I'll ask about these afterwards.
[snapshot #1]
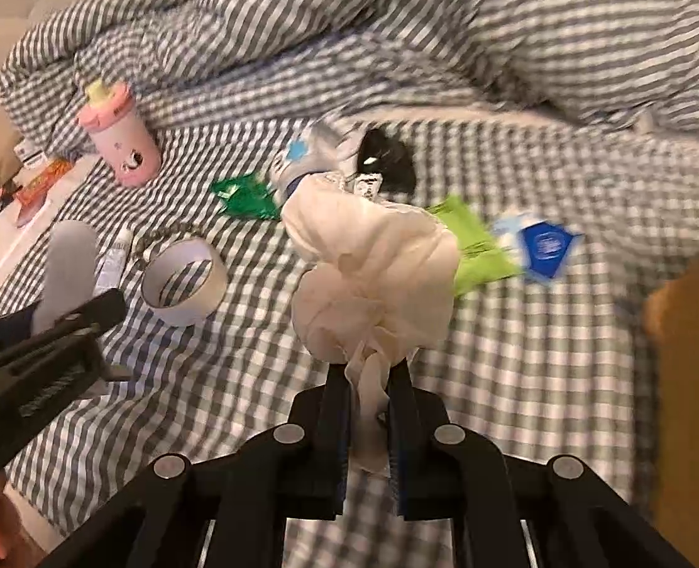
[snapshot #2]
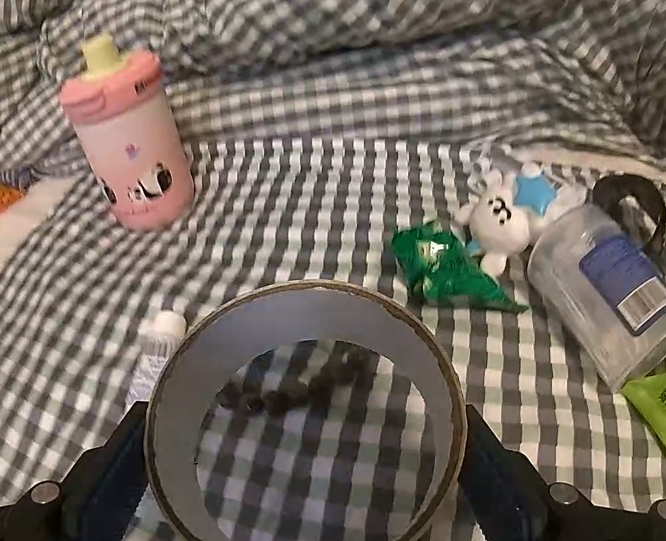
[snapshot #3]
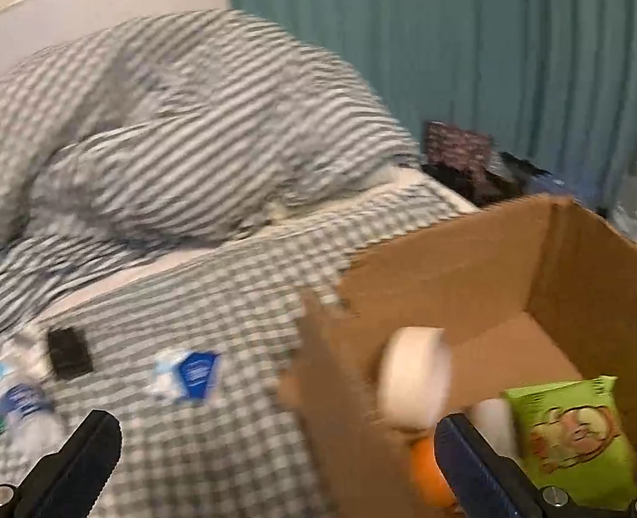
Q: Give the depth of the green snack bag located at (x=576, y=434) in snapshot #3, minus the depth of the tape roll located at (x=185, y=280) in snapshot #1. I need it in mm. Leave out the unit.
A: -147
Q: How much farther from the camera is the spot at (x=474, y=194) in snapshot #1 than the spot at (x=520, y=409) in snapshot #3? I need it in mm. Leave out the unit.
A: 83
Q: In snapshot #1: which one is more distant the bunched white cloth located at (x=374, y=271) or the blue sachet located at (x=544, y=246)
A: blue sachet
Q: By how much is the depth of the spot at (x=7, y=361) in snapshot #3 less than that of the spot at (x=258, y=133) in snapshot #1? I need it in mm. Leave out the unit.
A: 170
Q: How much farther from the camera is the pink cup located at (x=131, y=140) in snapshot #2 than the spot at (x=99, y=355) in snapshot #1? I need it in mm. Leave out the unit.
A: 150
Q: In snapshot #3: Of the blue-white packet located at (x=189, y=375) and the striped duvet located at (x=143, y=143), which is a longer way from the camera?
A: striped duvet
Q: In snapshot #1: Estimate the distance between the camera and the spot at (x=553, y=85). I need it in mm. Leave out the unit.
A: 349
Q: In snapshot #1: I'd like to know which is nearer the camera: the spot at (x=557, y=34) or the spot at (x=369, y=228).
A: spot at (x=369, y=228)
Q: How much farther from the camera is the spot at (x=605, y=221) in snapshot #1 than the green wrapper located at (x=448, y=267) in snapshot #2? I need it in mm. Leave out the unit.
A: 82
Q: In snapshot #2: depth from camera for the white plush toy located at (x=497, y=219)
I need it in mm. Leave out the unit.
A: 237
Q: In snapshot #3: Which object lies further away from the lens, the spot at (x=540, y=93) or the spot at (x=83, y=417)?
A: spot at (x=540, y=93)
